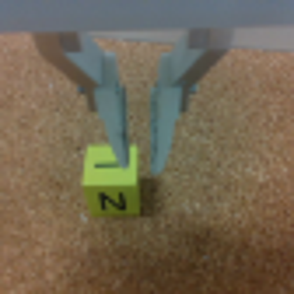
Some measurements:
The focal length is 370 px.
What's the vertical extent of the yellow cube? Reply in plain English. Its top is 3.9 cm up.
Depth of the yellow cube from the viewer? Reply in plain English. That's 22.8 cm.
